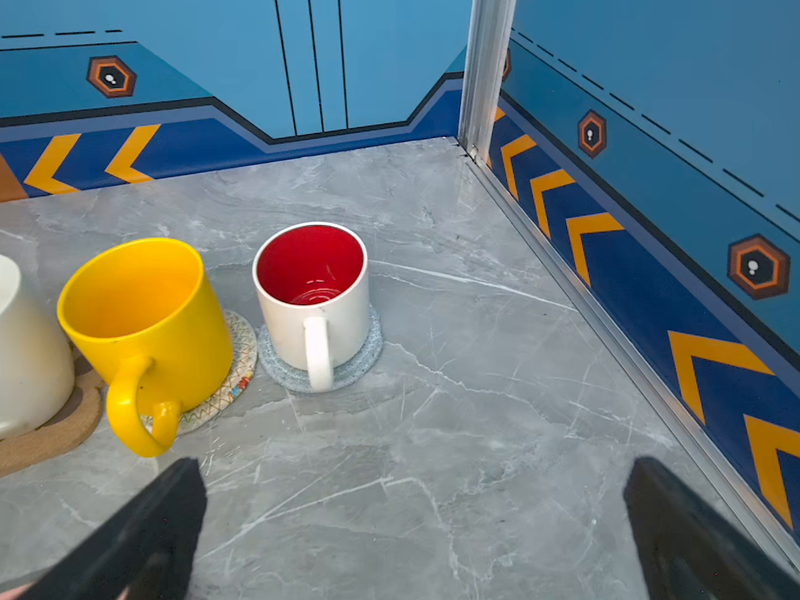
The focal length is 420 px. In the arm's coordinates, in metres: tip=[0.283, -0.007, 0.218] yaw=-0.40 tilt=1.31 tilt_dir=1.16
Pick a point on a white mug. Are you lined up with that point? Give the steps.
White mug: pixel (313, 261)
Spot straight below the gripper: below the image
Gap right in the image ≈ -0.082 m
Gap up in the image ≈ 0.219 m
Image right, in the arm's axes = (cos(yaw), sin(yaw)) = (cos(-0.40), sin(-0.40)) = (0.921, -0.389)
Image up, in the arm's axes = (-sin(yaw), cos(yaw)) = (0.389, 0.921)
Move = gap right * image right + gap up * image up = -0.082 * (0.921, -0.389) + 0.219 * (0.389, 0.921) = (0.010, 0.234) m
New position = tip + move = (0.283, -0.007) + (0.010, 0.234) = (0.293, 0.227) m
Length of the move = sqrt(0.010^2 + 0.234^2) = 0.234 m
Lined up (within 0.02 m)? 0.234 >= 0.02, so no
